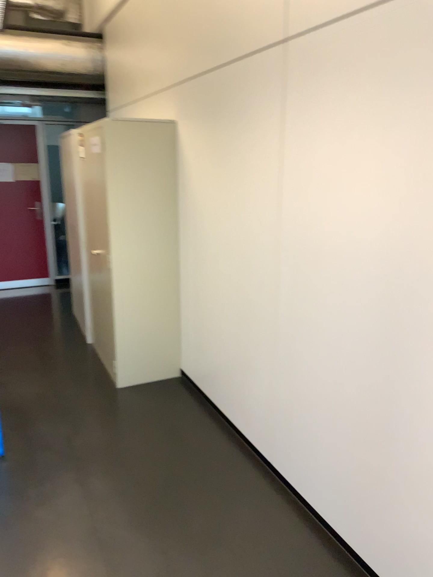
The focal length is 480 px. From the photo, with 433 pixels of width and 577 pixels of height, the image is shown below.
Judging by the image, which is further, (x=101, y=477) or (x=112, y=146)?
(x=112, y=146)

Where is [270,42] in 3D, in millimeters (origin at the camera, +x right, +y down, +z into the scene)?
(241, -1047, 2105)

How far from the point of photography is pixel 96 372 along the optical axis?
12.4ft

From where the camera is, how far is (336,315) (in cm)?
191

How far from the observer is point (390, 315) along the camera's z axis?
1627mm

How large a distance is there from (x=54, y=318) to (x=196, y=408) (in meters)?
2.32

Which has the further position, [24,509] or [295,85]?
[24,509]

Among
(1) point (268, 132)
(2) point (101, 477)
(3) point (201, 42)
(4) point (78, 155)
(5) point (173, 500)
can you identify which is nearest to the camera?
(1) point (268, 132)

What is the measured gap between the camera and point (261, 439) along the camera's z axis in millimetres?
2564

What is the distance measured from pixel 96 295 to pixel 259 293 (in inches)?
65.8

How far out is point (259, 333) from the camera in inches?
97.6

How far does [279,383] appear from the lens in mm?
2350

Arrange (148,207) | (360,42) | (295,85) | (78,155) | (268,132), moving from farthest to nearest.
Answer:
(78,155)
(148,207)
(268,132)
(295,85)
(360,42)

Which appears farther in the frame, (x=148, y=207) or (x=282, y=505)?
(x=148, y=207)

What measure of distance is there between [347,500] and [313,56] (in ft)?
5.83

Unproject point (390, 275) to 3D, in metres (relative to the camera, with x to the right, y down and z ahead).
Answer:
(0.58, -0.02, 1.61)

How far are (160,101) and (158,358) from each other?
6.21ft

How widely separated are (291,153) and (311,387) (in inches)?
40.1

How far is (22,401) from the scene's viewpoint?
3.31 meters

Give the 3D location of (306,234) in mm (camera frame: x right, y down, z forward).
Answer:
(383, -201, 2021)

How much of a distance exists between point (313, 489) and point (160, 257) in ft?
6.39

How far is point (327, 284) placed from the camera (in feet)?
6.36

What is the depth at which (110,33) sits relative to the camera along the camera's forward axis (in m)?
4.51
